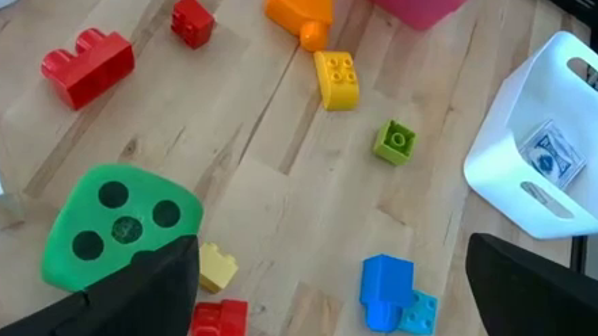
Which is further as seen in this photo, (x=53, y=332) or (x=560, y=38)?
(x=560, y=38)

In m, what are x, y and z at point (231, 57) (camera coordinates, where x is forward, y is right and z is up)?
(0.415, -0.064, 0.104)

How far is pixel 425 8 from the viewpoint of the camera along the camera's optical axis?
47.8 cm

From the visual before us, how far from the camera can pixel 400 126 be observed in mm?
424

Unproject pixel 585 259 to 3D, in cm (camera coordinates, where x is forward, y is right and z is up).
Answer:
(47.2, 31.1, -9.9)

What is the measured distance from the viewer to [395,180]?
1.407ft

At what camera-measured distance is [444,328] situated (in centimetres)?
39.1

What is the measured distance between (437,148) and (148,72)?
293 millimetres

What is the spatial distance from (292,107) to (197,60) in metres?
0.097

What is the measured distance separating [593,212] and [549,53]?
18.0 centimetres

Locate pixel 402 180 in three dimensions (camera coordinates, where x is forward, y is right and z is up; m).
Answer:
(0.431, 0.101, -0.013)

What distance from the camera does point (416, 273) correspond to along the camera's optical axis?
40.1 centimetres

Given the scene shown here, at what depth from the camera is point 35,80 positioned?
0.348 metres

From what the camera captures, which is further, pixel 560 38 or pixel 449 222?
pixel 560 38

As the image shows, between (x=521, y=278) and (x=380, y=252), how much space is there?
0.318 metres

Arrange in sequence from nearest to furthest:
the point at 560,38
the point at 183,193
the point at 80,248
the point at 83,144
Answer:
the point at 80,248, the point at 183,193, the point at 83,144, the point at 560,38

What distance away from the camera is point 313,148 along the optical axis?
1.349ft

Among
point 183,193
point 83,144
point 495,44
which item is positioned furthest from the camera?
point 495,44

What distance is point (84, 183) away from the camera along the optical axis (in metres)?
0.260

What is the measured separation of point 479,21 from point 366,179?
0.952 ft

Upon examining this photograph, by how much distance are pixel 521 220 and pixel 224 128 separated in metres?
0.311

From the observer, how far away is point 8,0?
358 mm

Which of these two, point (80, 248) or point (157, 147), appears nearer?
point (80, 248)
